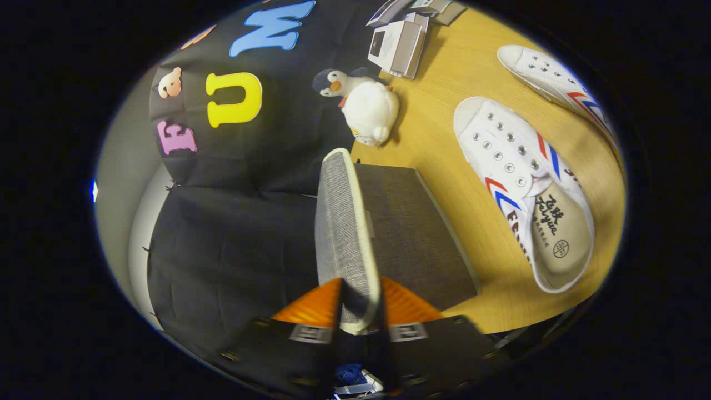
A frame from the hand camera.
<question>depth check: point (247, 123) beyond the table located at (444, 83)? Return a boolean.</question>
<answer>True</answer>
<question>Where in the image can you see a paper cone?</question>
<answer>Paper cone not visible.</answer>
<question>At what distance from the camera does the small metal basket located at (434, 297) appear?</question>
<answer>Not in this picture.</answer>
